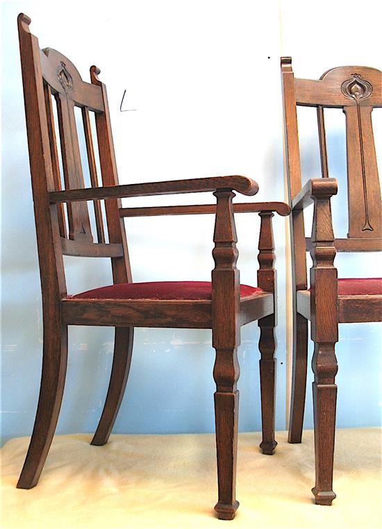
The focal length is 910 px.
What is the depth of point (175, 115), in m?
2.57
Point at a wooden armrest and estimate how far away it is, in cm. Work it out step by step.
Pixel: (158, 188)
Endpoints: (49, 196), (255, 184)
Apparent size = √((255 − 49)² + (196 − 184)²) = 206 px
Physical size ≈ 42.3 cm
Depth = focal length × physical size ÷ apparent size = 910 × 42.3 ÷ 206 = 186.9 cm
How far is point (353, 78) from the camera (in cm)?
234.1
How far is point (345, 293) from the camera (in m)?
1.92
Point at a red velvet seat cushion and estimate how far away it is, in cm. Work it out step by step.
Pixel: (160, 291)
Endpoints: (68, 296), (261, 289)
Apparent size = √((261 − 68)² + (296 − 289)²) = 193 px
Physical size ≈ 41.5 cm
Depth = focal length × physical size ÷ apparent size = 910 × 41.5 ÷ 193 = 195.7 cm
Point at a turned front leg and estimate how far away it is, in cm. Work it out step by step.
Pixel: (226, 351)
Endpoints: (223, 190), (226, 518)
Apparent size = √((226 − 223)² + (518 − 190)²) = 328 px
Physical size ≈ 66.3 cm
Depth = focal length × physical size ÷ apparent size = 910 × 66.3 ÷ 328 = 183.9 cm
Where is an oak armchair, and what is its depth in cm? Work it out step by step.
Pixel: (128, 295)
Endpoints: (21, 14), (233, 517)
Apparent size = √((233 − 21)² + (517 − 14)²) = 546 px
Physical size ≈ 120.1 cm
Depth = focal length × physical size ÷ apparent size = 910 × 120.1 ÷ 546 = 200.2 cm
